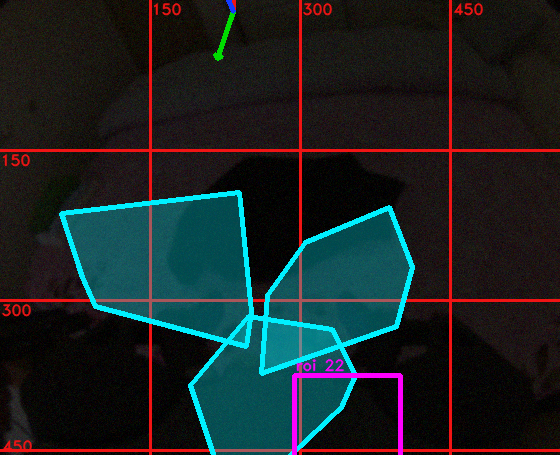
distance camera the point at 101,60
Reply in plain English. Approximately 59.4 in.
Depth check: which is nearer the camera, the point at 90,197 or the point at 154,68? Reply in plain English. the point at 90,197
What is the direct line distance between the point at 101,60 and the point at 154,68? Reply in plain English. Close to 23.3 in.
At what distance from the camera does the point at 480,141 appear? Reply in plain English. 21.3 in, roughly.
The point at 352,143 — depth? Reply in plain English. The depth is 25.3 in.
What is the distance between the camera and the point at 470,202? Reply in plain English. 18.0 in.
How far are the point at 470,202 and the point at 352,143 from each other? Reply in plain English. I'd say 13.4 in.
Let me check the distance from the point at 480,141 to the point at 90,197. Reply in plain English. Roughly 53.6 in in a straight line.
